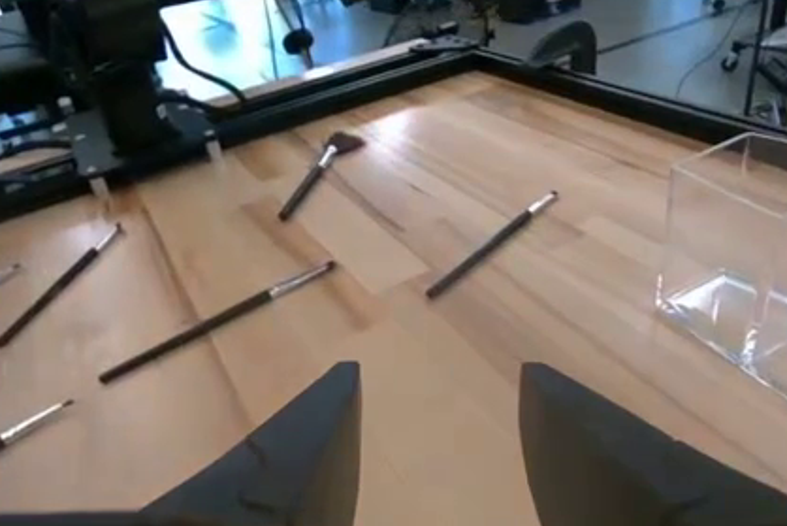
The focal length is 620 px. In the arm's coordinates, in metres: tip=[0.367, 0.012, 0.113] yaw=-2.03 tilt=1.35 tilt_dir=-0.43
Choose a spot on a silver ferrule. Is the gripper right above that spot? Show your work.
Silver ferrule: at (287, 287)
Where the gripper would land: below the image
Error right in the image ≈ -0.092 m
Error up in the image ≈ 0.234 m
Image right, in the arm's axes = (cos(yaw), sin(yaw)) = (cos(-2.03), sin(-2.03)) = (-0.443, -0.896)
Image up, in the arm's axes = (-sin(yaw), cos(yaw)) = (0.896, -0.443)
Move = error right · image right + error up · image up = -0.092 · (-0.443, -0.896) + 0.234 · (0.896, -0.443) = (0.250, -0.021) m
New position = tip + move = (0.367, 0.012) + (0.250, -0.021) = (0.617, -0.009) m
Distance to move = √(0.250² + (-0.021)²) = 0.251 m
Lined up (within 0.02 m)? 0.251 ≥ 0.02, so no
